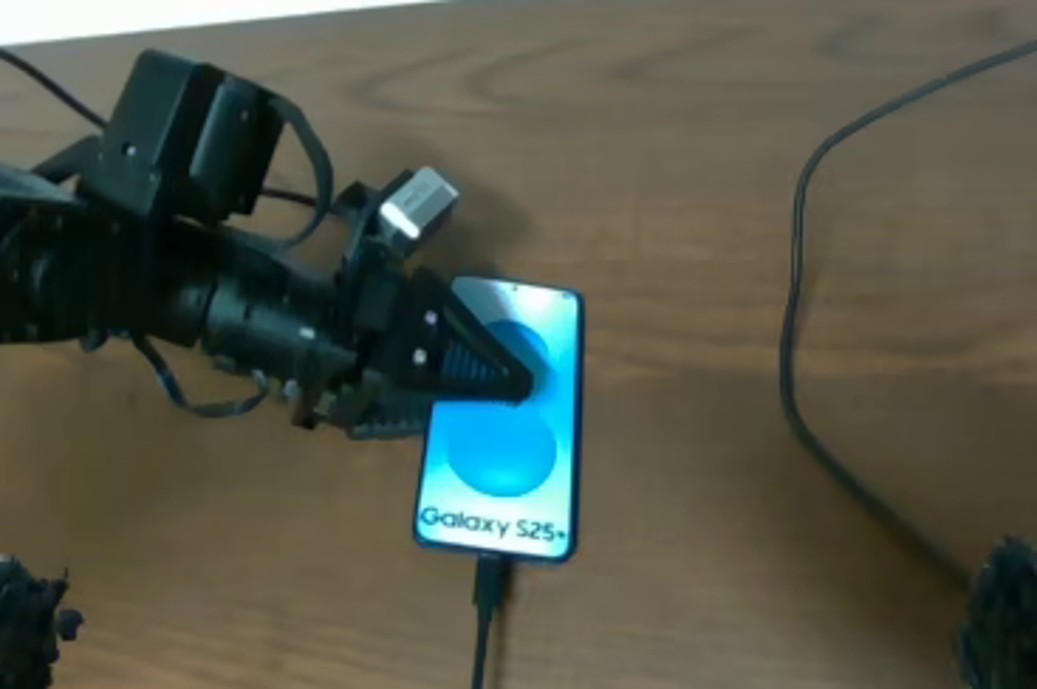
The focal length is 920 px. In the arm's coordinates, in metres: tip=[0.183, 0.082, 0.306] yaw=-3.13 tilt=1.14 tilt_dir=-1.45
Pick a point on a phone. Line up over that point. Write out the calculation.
Phone: pixel (504, 447)
Going straight down, the gripper lands: below the picture
Gap right in the picture ≈ -0.062 m
Gap up in the picture ≈ 0.209 m
Picture right, in the arm's axes = (cos(yaw), sin(yaw)) = (cos(-3.13), sin(-3.13)) = (-1.000, -0.012)
Picture up, in the arm's axes = (-sin(yaw), cos(yaw)) = (0.012, -1.000)
Move = gap right × picture right + gap up × picture up = -0.062 × (-1.000, -0.012) + 0.209 × (0.012, -1.000) = (0.065, -0.208) m
Goal = tip + move = (0.183, 0.082) + (0.065, -0.208) = (0.248, -0.126) m
Length of the move = √(0.065² + (-0.208)²) = 0.218 m
Lined up before moving (within 0.02 m)? 0.218 ≥ 0.02, so no
